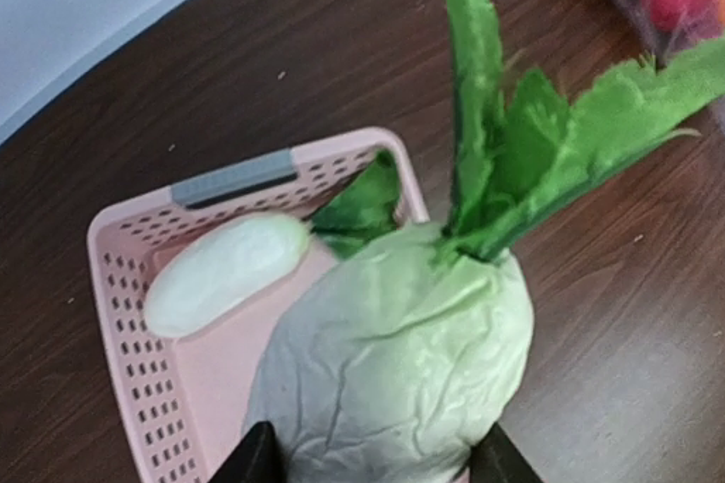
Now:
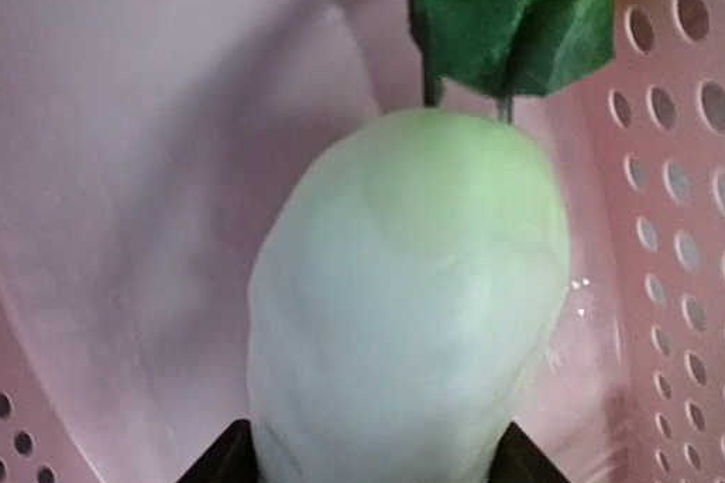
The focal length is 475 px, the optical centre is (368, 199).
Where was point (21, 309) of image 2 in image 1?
[203, 422]
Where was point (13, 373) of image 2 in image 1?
[196, 449]
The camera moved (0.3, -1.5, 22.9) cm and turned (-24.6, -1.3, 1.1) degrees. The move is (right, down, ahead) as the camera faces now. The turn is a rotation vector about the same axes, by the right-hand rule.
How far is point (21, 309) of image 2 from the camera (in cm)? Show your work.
Match in image 1: (203, 422)
Lens distortion: too large to triangulate
Depth ~ 12.6 cm
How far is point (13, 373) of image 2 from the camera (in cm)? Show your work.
Match in image 1: (196, 449)
Lens distortion: too large to triangulate
Depth ~ 12.1 cm
